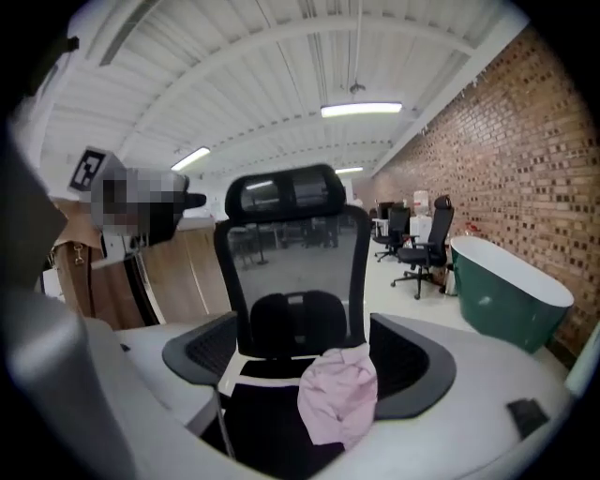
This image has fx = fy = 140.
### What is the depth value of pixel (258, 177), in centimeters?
About 41 centimeters.

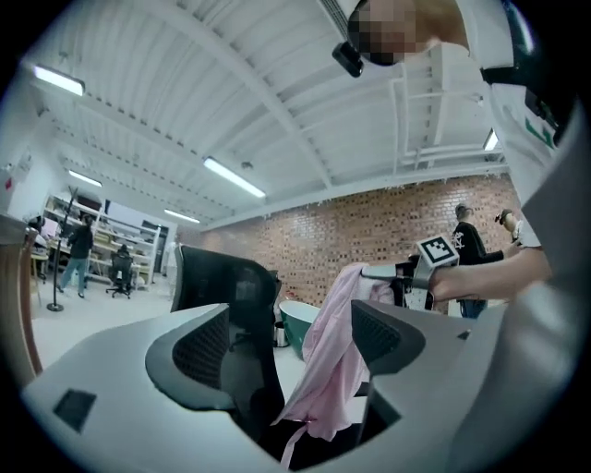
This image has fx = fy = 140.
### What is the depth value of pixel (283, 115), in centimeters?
About 134 centimeters.

